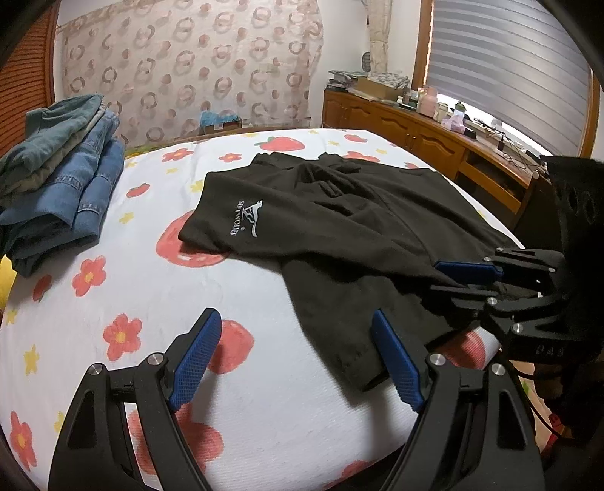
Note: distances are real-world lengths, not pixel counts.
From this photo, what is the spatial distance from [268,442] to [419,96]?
79.32 inches

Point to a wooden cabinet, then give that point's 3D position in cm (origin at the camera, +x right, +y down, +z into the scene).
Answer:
(418, 134), at (76.9, -75.2, 118.0)

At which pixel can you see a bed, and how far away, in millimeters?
[264,397], 104 millimeters

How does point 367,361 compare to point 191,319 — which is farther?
point 191,319

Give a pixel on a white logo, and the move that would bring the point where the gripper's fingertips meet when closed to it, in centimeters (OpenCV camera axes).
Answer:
[245, 219], offset (-4.1, -6.3, 5.5)

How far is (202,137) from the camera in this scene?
3.683ft

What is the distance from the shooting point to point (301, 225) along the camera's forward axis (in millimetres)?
173

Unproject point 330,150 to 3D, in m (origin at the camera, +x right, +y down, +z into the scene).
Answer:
(0.055, -0.167, 0.349)

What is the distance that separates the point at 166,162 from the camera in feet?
0.972

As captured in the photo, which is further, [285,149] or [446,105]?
[446,105]

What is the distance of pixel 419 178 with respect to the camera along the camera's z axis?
29.9 centimetres

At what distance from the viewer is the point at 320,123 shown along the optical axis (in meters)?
2.031

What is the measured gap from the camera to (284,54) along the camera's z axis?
1427 mm

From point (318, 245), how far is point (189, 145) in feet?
1.085

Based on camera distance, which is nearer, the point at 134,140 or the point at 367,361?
the point at 367,361

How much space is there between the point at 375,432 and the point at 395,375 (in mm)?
46

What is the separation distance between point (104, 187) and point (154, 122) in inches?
71.13

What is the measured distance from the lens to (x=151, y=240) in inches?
7.04

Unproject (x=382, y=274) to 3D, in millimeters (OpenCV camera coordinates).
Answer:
(58, 14, 151)

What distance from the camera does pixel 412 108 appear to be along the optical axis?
53.36 inches
